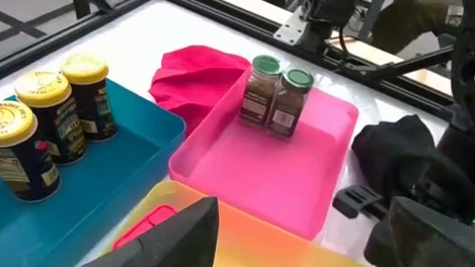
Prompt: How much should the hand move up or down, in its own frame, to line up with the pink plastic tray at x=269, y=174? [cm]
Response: The gripper should go 13.0 cm down.

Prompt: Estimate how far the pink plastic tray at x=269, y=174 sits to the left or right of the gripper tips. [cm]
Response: Estimate: 2.3 cm left.

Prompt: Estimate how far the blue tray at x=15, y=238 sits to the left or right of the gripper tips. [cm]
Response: Estimate: 28.6 cm left.

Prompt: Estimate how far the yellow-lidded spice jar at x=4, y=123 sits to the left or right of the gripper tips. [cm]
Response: Estimate: 26.2 cm left.

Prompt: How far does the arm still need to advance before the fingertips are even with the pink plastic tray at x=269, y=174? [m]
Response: Approx. 0.338 m.

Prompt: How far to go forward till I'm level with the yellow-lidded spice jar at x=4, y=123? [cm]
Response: The yellow-lidded spice jar at x=4, y=123: 19.4 cm.

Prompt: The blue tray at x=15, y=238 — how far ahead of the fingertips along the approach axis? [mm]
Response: Something like 194 mm.

